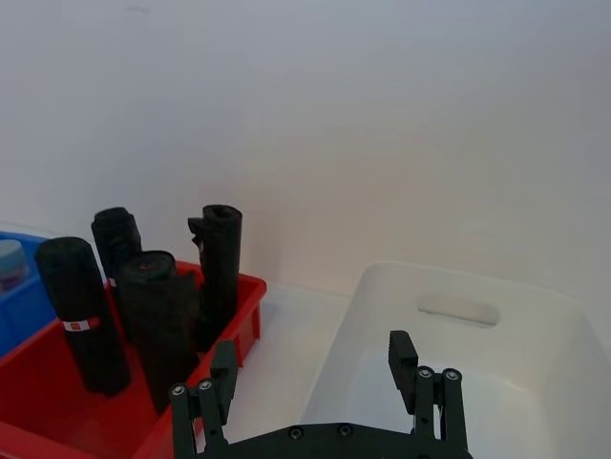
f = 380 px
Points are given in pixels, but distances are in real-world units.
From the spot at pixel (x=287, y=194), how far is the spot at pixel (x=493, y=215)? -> I get 24.7 cm.
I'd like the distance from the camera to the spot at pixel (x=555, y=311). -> The spot at pixel (x=555, y=311) sits about 34.5 cm away.
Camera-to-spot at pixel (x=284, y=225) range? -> Its depth is about 52.0 cm.
